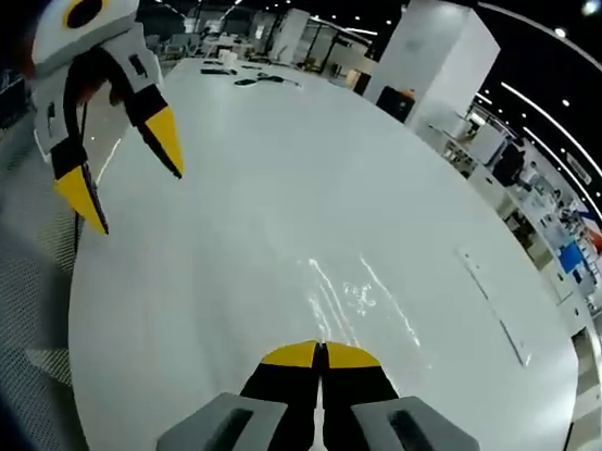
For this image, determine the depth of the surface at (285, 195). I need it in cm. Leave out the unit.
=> 32.3
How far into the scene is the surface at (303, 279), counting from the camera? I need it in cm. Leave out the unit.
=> 23.5
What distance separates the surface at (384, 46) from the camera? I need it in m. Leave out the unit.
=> 2.237
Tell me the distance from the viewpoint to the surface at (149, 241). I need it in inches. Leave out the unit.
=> 7.9
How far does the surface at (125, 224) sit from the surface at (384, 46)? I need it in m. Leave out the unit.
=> 3.414
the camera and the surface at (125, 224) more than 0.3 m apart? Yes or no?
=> No.
